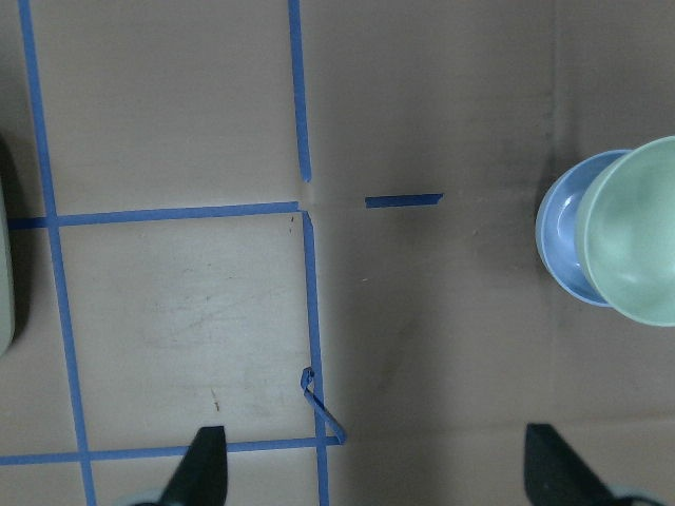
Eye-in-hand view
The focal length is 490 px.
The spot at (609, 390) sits 50 cm from the camera.
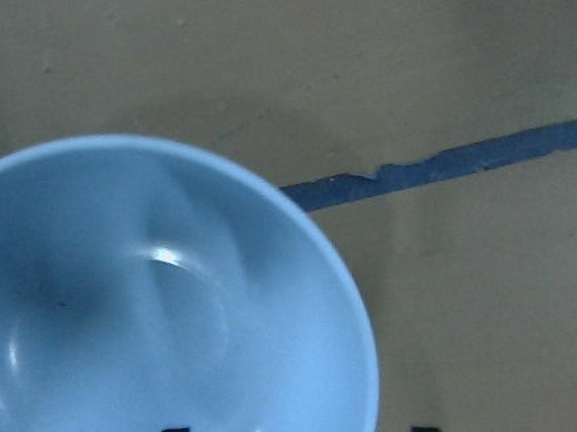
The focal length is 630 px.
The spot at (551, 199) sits 22 cm from the camera.
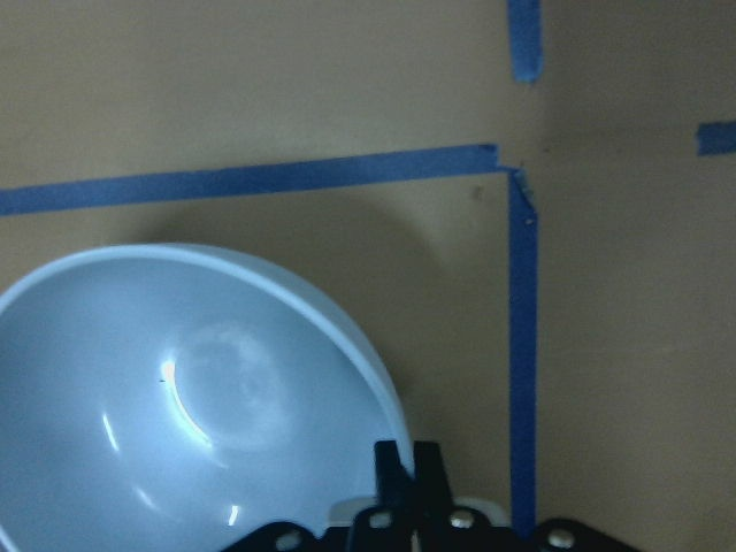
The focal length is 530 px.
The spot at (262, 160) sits 19 cm from the camera.
